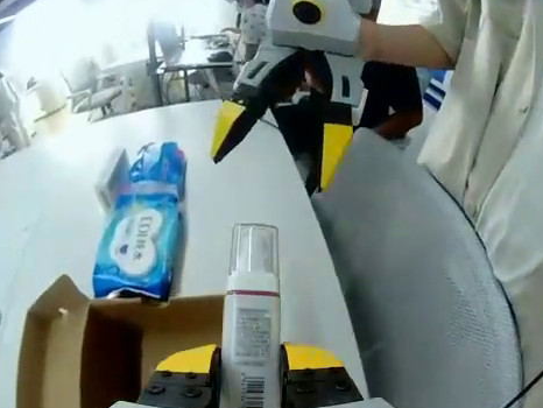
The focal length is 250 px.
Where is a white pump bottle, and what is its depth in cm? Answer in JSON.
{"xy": [249, 347], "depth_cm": 10.1}
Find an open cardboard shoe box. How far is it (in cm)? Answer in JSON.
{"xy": [85, 361], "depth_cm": 16.9}
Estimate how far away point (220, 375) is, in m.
0.095
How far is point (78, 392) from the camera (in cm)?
14.5
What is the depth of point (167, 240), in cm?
32.3
